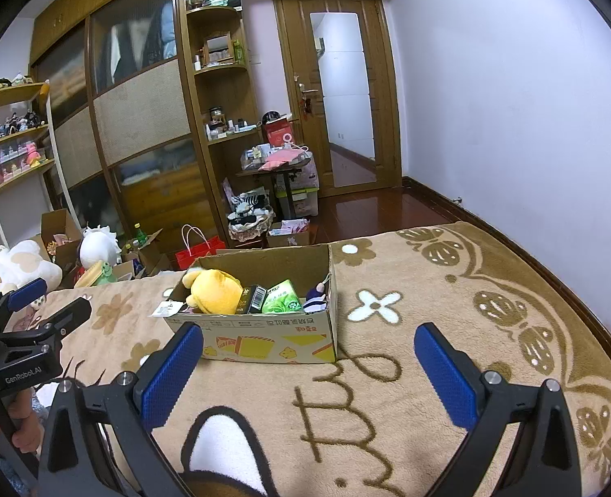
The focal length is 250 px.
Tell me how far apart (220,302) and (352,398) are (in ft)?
0.730

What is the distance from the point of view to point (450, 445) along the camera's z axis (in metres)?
0.181

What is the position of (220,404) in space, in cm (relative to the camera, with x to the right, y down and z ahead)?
(-12.0, 21.6, 28.8)

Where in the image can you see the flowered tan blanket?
(432, 319)

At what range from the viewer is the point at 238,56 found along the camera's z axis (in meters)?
1.186

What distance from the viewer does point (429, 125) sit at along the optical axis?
1.573 metres

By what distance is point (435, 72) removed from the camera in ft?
4.116

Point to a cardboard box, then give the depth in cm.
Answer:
(269,340), 30.7 cm

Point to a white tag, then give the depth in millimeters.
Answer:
(166, 307), 313 millimeters

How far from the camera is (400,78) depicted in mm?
1682

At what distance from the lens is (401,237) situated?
561 millimetres

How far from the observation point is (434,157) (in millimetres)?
1642

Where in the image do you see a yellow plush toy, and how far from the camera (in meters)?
[216, 288], 0.345 meters

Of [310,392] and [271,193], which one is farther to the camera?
[271,193]

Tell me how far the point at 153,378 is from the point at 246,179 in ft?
5.466

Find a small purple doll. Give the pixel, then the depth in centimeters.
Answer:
(316, 297), 35.4 centimeters

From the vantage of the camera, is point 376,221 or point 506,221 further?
point 376,221

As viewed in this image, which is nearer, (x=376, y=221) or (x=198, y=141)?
(x=198, y=141)

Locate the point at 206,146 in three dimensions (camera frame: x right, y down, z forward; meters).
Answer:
(-0.555, -0.572, 1.249)

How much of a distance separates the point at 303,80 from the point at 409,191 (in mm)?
1313

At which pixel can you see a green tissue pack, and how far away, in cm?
(283, 297), 33.2 cm

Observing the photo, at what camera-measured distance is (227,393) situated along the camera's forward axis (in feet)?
0.993

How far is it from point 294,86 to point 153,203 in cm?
133.3
